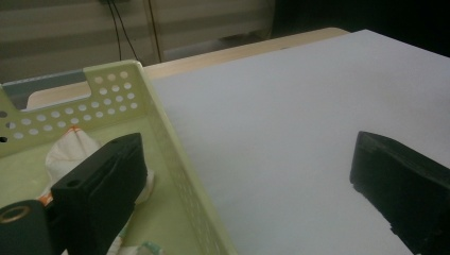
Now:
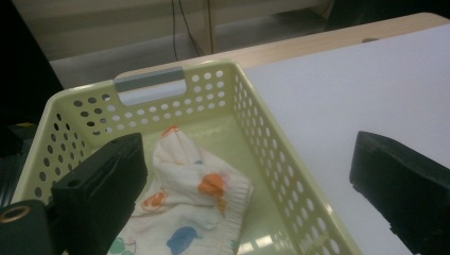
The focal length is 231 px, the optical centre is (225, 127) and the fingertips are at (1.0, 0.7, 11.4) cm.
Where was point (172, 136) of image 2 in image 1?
[70, 136]
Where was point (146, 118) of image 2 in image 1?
[50, 124]
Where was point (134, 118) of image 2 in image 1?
[34, 125]
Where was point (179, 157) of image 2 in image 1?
[76, 155]
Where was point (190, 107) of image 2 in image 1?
[99, 111]
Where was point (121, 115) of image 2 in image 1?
[17, 122]
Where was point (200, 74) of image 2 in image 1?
[103, 76]
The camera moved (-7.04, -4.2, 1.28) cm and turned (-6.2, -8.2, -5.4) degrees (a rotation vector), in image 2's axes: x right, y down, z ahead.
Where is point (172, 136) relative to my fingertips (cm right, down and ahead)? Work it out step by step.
In image 1: (70, 136)
Lens distortion: small
Without the rotation = (70, 136) rotated by (6.2, 8.2, 5.4) degrees = (114, 99)
Shift in x = 114 − 172 = -58 px
Pixels from centre = 114 − 225 = -111 px
Depth = (focal length × move right − pixels from centre × move ahead) / shift = (231 × (-7.04) − (-111) × 1.28) / (-58) = (-1626.24 − (-142.08)) / (-58) = -1484.16 / (-58) = 25.6 cm
Right of the camera = (x − centre x) × depth / focal length = (172 − 225) × 25.6 / 231 = -5.9 cm
Down from the camera = (y − centre y) × depth / focal length = (136 − 127) × 25.6 / 231 = 1.0 cm
From the fingertips = (right, down, depth) − fingertips = (-5.9, 1.0, 25.6) − (1.0, 0.7, 11.4) = (-6.9, 0.3, 14.2) cm
Between the fingers? no
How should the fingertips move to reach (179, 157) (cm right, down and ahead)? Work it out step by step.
In image 1: (76, 155)
Lens distortion: small
Without the rotation = (76, 155) rotated by (6.2, 8.2, 5.4) degrees = (119, 117)
Shift in x = 119 − 179 = -60 px
Pixels from centre = 119 − 225 = -106 px
Depth = (focal length × move right − pixels from centre × move ahead) / shift = (231 × (-7.04) − (-106) × 1.28) / (-60) = (-1626.24 − (-135.68)) / (-60) = -1490.56 / (-60) = 24.8 cm
Right of the camera = (x − centre x) × depth / focal length = (179 − 225) × 24.8 / 231 = -4.9 cm
Down from the camera = (y − centre y) × depth / focal length = (157 − 127) × 24.8 / 231 = 3.2 cm
From the fingertips = (right, down, depth) − fingertips = (-4.9, 3.2, 24.8) − (1.0, 0.7, 11.4) = (-5.9, 2.5, 13.4) cm
Between the fingers? no
